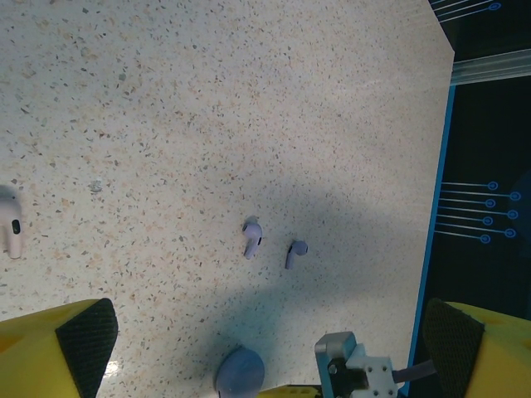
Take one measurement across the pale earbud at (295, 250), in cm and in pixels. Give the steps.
Actual size ~ 2.8 cm
Edges: (285, 262), (304, 242)
Apparent size = sqrt((304 - 285)**2 + (262 - 242)**2) = 28 px
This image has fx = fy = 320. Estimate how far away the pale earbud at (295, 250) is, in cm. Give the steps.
Depth = focal length * actual size / apparent size = 320 * 2.8 / 28 = 32.0 cm
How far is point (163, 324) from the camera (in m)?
0.240
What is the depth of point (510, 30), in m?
0.590
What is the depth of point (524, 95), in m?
0.649
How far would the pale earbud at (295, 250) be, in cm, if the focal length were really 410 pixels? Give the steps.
Depth = focal length * actual size / apparent size = 410 * 2.8 / 28 = 41.0 cm
